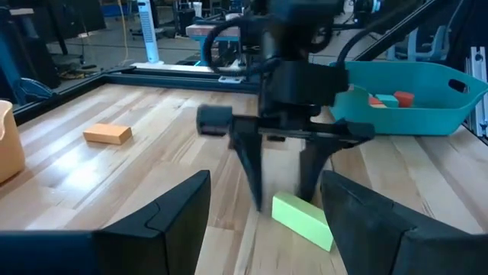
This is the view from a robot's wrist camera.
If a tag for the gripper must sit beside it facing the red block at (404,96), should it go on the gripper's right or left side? right
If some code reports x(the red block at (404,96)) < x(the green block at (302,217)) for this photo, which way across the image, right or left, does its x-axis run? left
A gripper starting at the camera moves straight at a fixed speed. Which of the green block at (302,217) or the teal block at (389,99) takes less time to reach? the green block
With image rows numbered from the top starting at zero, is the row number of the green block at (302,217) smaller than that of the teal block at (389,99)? no
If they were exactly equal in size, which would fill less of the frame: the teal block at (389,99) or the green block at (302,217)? the teal block
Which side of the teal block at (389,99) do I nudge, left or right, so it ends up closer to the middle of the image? right
